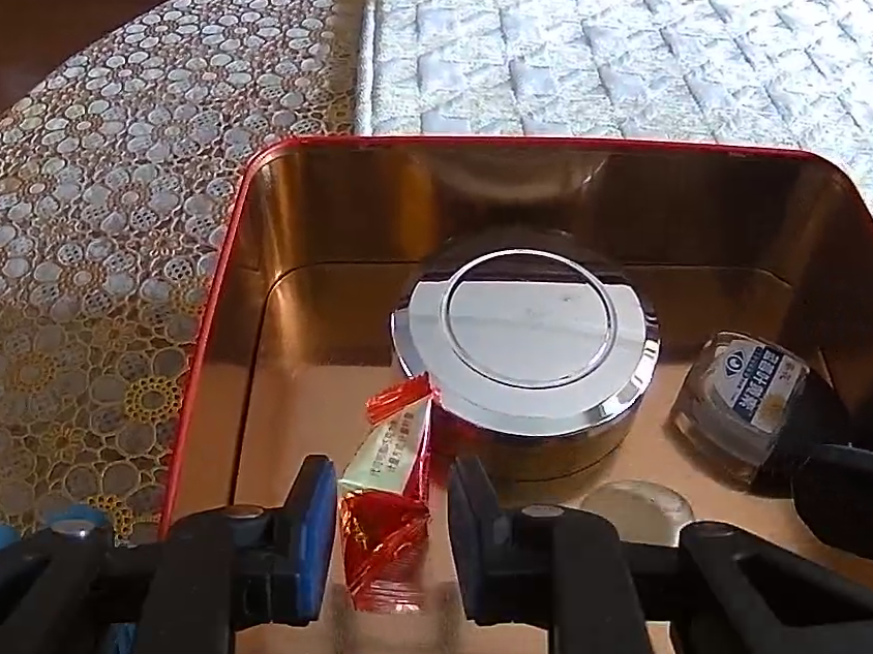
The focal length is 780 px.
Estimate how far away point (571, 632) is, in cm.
7.2
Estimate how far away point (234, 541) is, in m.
0.094
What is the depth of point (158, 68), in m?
0.373
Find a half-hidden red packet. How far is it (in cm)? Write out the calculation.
Position in the image: (386, 479)
Endpoints: (378, 610), (389, 388)
Apparent size = sqrt((389 - 378)**2 + (610 - 388)**2) = 222 px
True size ~ 5.7 cm
Distance from the camera = focal length * true size / apparent size = 780 * 5.7 / 222 = 20.0 cm
